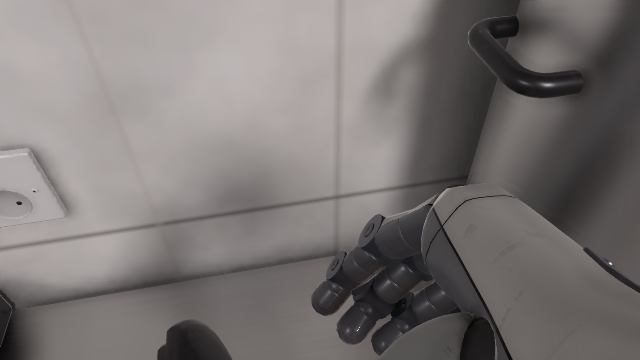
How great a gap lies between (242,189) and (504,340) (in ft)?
1.36

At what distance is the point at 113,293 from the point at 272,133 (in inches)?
11.59

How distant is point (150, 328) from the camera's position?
515 millimetres

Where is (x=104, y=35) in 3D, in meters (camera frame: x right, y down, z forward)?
(-0.162, -0.109, 0.343)

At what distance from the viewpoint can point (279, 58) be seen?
38.4 centimetres

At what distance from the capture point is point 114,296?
0.55m

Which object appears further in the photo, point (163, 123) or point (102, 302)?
point (102, 302)

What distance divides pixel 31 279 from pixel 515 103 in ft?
1.73

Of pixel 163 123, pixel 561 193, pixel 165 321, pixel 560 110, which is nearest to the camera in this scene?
pixel 560 110

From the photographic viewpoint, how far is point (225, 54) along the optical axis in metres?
0.37

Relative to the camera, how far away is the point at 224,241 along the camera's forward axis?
533mm

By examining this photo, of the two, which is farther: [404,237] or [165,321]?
[165,321]

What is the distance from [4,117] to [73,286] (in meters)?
0.24

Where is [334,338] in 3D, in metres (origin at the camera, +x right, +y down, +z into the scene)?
(0.016, 0.175, 0.503)

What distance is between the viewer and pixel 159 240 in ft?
1.67

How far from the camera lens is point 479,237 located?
0.357 ft

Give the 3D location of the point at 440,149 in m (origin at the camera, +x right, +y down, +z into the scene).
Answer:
(0.132, -0.033, 0.497)

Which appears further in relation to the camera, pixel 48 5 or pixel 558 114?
pixel 48 5

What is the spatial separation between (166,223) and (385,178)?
0.807ft

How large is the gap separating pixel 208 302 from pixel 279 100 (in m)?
0.27

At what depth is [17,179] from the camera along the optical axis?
0.41m

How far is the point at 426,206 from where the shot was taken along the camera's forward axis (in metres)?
0.15

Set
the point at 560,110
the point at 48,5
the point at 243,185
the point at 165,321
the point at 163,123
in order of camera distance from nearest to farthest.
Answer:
the point at 560,110 < the point at 48,5 < the point at 163,123 < the point at 243,185 < the point at 165,321
